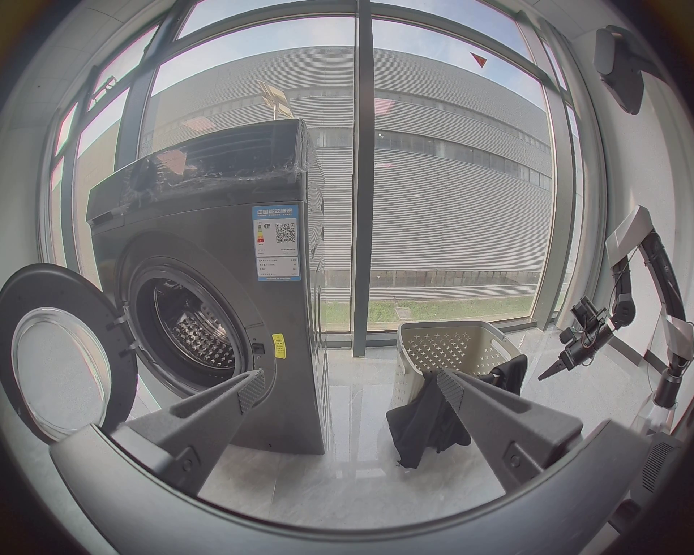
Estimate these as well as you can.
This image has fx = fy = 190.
Along the camera's viewing axis, the surface at (410, 430) is 39.1 cm out.
The surface at (410, 430) and the drum at (191, 329) are 69.2 cm apart.
From the surface at (510, 231) to the surface at (417, 215) it is 68.6 cm.
The front-to-back separation from the drum at (191, 329) back to the surface at (450, 347) is 19.1 cm.
Looking through the camera, the surface at (510, 231) is about 94.4 cm away.
Of the surface at (417, 215) and the surface at (300, 218), the one farther from the camera is the surface at (417, 215).
